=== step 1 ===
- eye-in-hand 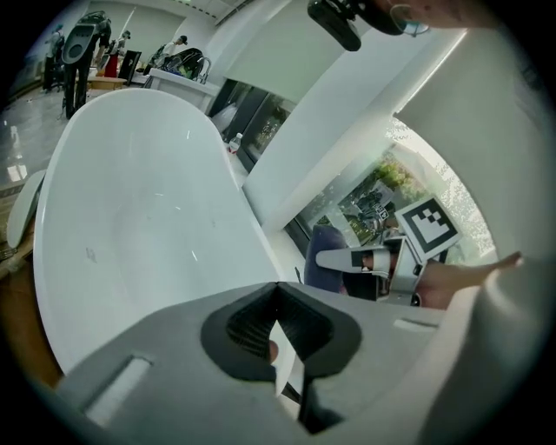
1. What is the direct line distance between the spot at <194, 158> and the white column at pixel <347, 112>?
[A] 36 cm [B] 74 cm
B
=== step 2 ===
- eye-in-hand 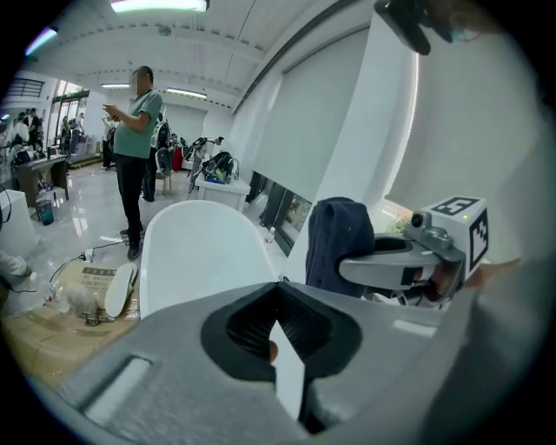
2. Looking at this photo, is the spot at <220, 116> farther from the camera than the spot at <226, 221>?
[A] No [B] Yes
B
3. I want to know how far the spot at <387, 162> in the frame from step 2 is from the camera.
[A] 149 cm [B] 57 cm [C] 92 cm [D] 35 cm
D
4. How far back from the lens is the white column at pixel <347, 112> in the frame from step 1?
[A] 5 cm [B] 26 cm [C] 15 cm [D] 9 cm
B
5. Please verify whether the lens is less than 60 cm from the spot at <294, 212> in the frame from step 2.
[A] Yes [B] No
B
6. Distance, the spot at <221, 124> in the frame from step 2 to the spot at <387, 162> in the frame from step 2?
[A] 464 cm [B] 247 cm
A
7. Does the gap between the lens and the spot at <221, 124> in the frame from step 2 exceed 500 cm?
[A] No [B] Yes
A
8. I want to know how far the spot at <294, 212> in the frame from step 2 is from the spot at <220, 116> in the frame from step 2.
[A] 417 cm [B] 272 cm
A
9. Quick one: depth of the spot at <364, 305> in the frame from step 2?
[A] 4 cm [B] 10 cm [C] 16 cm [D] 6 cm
D
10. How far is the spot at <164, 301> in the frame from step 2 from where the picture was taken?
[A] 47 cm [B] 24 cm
A
